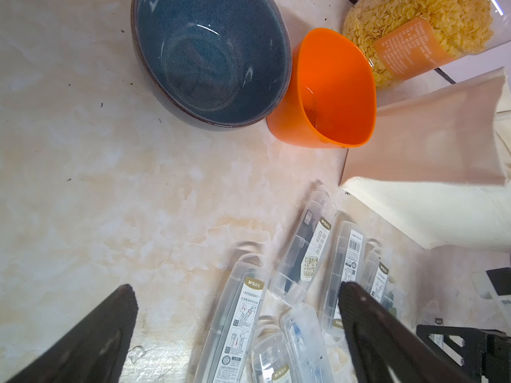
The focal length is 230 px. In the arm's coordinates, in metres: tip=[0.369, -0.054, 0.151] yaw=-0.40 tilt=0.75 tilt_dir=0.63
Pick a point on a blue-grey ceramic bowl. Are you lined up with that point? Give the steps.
Blue-grey ceramic bowl: pixel (210, 37)
Spot straight below the gripper: (172, 249)
Error right in the image ≈ 0.028 m
Error up in the image ≈ 0.202 m
Image right, in the arm's axes = (cos(yaw), sin(yaw)) = (cos(-0.40), sin(-0.40)) = (0.921, -0.389)
Image up, in the arm's axes = (-sin(yaw), cos(yaw)) = (0.389, 0.921)
Move = error right · image right + error up · image up = 0.028 · (0.921, -0.389) + 0.202 · (0.389, 0.921) = (0.104, 0.175) m
Target = tip + move = (0.369, -0.054) + (0.104, 0.175) = (0.473, 0.121) m
Length of the move = √(0.104² + 0.175²) = 0.204 m
Lined up (within 0.02 m)? 0.204 ≥ 0.02, so no
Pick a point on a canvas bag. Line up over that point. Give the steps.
Canvas bag: pixel (454, 170)
Spot straight below the gripper: (172, 249)
Error right in the image ≈ 0.245 m
Error up in the image ≈ 0.069 m
Image right, in the arm's axes = (cos(yaw), sin(yaw)) = (cos(-0.40), sin(-0.40)) = (0.921, -0.389)
Image up, in the arm's axes = (-sin(yaw), cos(yaw)) = (0.389, 0.921)
Move = error right · image right + error up · image up = 0.245 · (0.921, -0.389) + 0.069 · (0.389, 0.921) = (0.252, -0.032) m
Target = tip + move = (0.369, -0.054) + (0.252, -0.032) = (0.621, -0.086) m
Length of the move = √(0.252² + (-0.032)²) = 0.254 m
Lined up already (within 0.02 m)? 0.254 ≥ 0.02, so no
